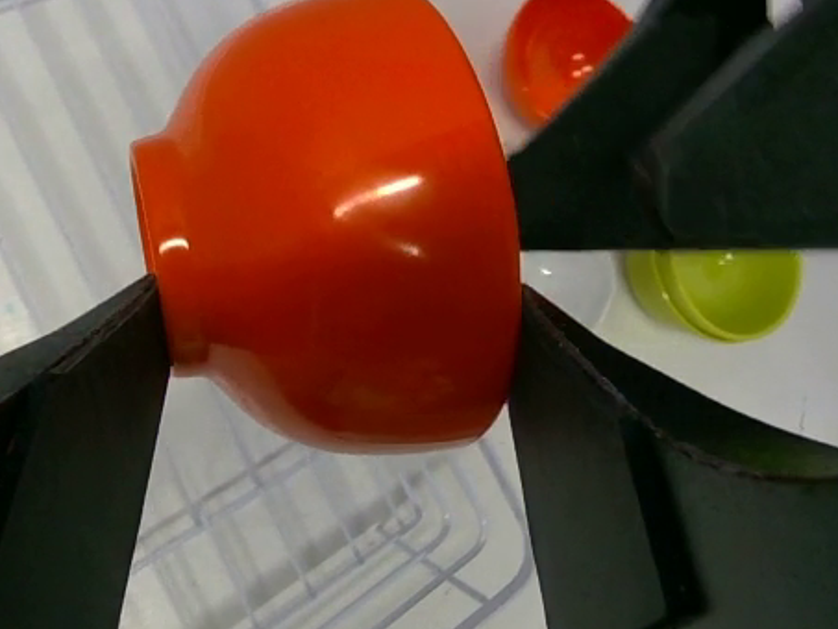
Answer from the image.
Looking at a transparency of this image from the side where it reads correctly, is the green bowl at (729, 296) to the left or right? Right.
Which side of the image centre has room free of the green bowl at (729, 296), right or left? Left.
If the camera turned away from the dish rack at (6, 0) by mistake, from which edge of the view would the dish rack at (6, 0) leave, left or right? Left.
